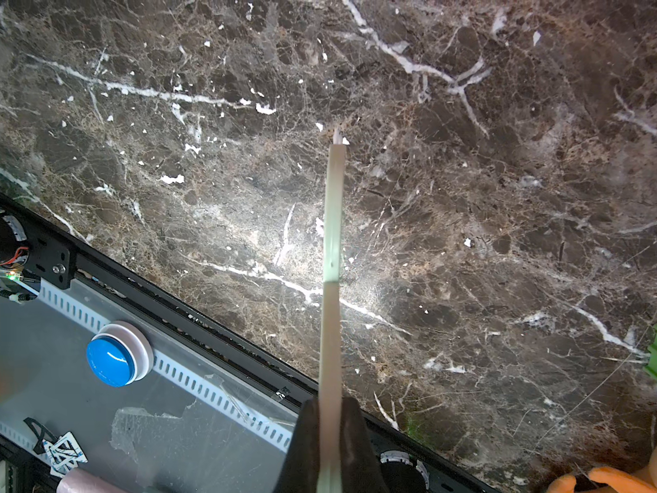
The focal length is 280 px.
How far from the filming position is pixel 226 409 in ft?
1.282

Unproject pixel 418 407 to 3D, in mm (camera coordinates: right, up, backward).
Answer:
(107, -179, -324)

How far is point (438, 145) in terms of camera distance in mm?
254

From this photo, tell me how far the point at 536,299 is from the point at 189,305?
397 millimetres

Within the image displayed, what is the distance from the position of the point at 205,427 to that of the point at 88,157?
1.242 ft

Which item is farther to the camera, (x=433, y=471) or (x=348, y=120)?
(x=433, y=471)

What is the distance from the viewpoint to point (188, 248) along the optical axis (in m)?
0.340

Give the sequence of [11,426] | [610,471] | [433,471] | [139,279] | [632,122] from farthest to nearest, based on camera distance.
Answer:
[11,426], [139,279], [433,471], [610,471], [632,122]

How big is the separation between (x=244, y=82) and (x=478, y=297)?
0.306m

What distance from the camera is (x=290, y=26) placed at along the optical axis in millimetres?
257

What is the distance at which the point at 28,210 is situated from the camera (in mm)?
381

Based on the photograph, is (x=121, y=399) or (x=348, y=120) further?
(x=121, y=399)

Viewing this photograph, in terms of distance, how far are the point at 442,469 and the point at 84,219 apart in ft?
1.790

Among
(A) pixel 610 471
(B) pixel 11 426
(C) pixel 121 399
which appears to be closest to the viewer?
(A) pixel 610 471

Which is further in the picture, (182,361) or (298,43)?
(182,361)

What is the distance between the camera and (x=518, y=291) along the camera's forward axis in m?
0.269

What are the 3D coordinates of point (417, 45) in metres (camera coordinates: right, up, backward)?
(0.075, 0.158, -0.239)

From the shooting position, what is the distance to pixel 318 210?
293 mm

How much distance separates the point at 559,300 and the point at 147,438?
603 millimetres

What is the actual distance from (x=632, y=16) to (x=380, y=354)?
33.3cm

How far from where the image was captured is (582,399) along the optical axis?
28.0cm

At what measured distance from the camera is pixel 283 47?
0.262 meters

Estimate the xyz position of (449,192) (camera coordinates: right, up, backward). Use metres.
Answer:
(0.113, 0.046, -0.261)
